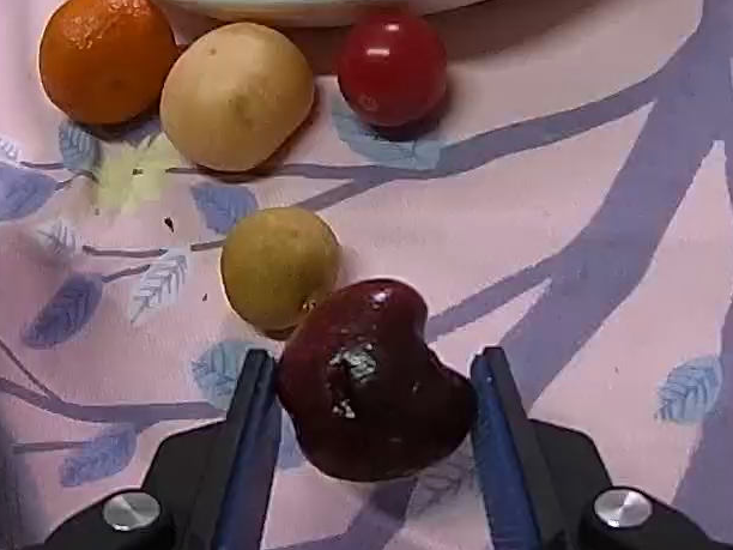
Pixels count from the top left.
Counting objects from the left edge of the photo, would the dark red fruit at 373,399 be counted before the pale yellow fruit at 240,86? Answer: no
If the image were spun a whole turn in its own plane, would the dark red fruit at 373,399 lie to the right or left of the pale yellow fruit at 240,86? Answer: right
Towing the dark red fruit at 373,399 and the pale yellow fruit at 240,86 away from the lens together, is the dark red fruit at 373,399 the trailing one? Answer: yes
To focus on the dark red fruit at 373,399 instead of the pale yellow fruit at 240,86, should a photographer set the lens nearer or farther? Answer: nearer
